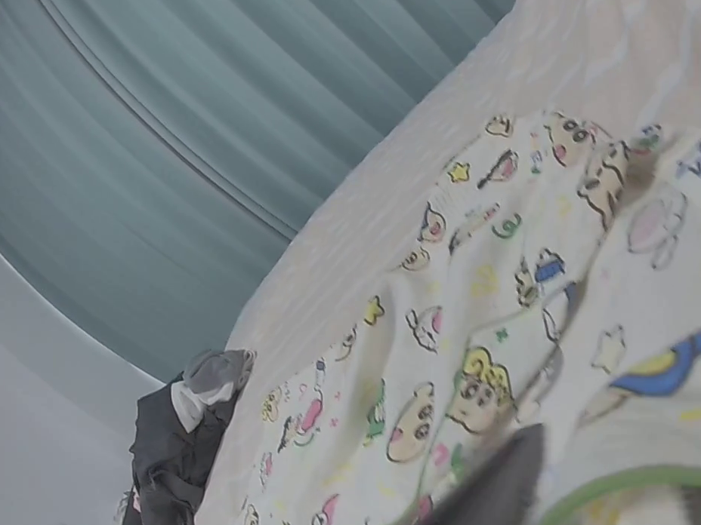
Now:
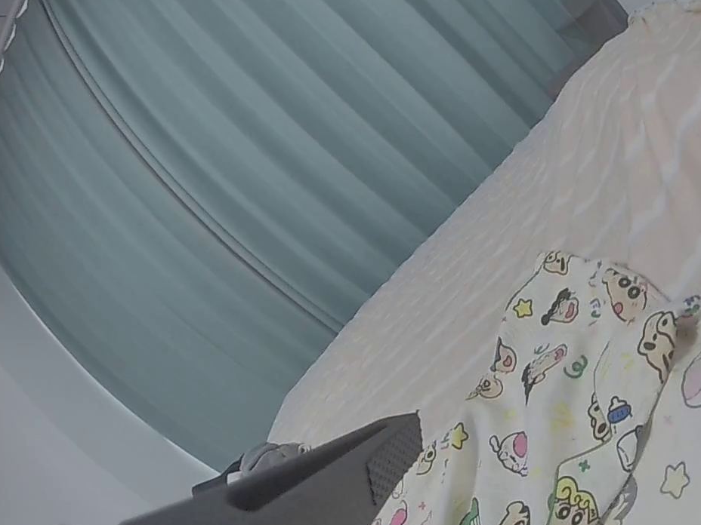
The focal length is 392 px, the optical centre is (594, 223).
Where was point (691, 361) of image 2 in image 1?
[643, 205]
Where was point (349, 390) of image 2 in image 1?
[294, 289]
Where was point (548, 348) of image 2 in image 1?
[478, 209]
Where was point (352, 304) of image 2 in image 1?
[309, 211]
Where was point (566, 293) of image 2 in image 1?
[507, 154]
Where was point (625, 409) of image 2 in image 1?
[556, 264]
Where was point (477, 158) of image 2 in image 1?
[447, 61]
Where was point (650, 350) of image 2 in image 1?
[592, 189]
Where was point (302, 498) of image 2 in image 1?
on the gripper
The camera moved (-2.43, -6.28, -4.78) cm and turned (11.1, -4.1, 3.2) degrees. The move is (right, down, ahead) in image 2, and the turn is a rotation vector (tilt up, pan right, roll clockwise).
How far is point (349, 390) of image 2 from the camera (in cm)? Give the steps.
In image 1: (294, 289)
Lens distortion: too large to triangulate
Depth by eye ~ 74.9 cm
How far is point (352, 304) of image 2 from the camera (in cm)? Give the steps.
In image 1: (309, 211)
Lens distortion: too large to triangulate
Depth by eye ~ 154.8 cm
